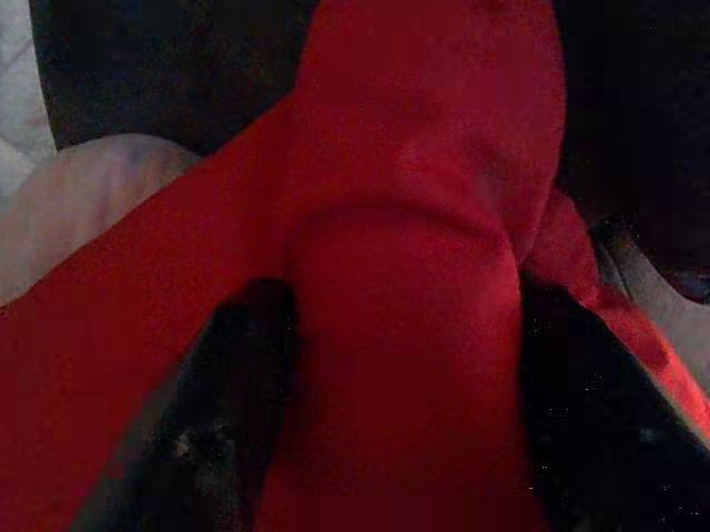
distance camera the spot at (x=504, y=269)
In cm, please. about 7.6 centimetres
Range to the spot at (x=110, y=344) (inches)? about 4.3 inches
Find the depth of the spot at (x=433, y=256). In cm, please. about 7.3 centimetres
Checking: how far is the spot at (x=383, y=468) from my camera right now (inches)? about 2.9 inches
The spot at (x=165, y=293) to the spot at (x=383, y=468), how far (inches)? about 2.7 inches
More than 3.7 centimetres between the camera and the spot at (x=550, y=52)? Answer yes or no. yes
